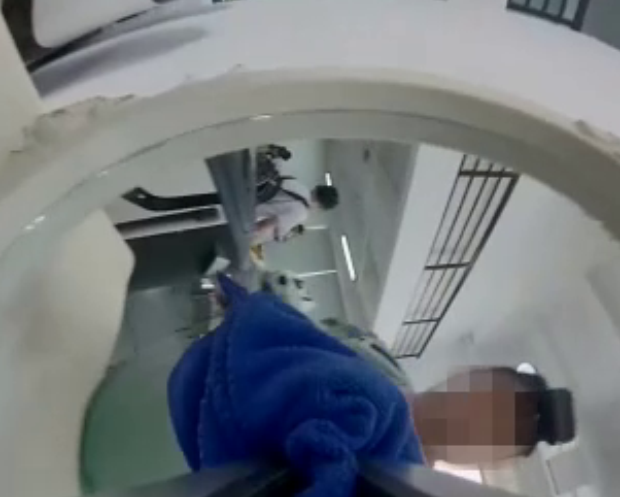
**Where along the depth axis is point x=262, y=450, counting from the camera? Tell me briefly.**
The camera is separated from point x=262, y=450 by 9.2 cm.

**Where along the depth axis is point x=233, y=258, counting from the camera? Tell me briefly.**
The camera is separated from point x=233, y=258 by 103.6 cm.

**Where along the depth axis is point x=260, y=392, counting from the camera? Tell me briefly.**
The camera is separated from point x=260, y=392 by 10.2 cm.

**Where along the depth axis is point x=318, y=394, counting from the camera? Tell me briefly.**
The camera is separated from point x=318, y=394 by 9.9 cm.

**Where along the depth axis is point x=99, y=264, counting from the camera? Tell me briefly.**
The camera is separated from point x=99, y=264 by 59.2 cm.

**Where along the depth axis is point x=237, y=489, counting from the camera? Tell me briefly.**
The camera is separated from point x=237, y=489 by 6.8 cm.

